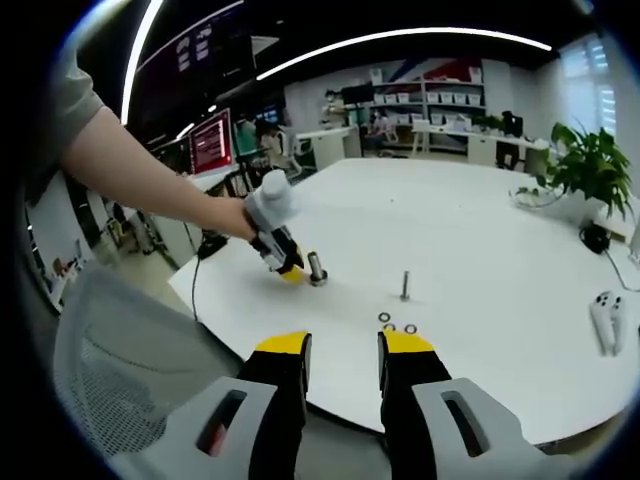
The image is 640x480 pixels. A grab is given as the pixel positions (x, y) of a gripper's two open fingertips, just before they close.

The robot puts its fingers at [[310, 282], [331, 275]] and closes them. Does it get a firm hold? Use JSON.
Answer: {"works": false, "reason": "misses"}

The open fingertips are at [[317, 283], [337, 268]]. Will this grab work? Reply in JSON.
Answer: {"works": false, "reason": "misses"}

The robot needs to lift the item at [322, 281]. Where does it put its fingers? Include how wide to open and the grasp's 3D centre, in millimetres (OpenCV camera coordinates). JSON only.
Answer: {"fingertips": [[305, 271], [326, 264]], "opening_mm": 41, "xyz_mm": [-38, 52, 391]}

